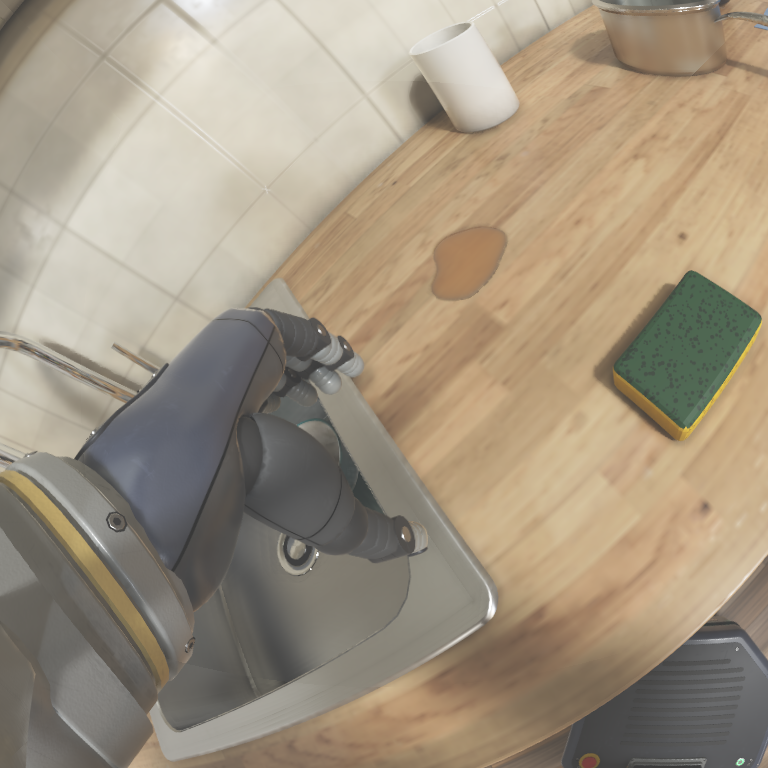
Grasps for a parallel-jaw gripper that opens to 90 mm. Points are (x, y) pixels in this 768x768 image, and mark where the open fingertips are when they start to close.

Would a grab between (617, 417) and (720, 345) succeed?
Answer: No

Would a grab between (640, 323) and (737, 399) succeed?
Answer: Yes

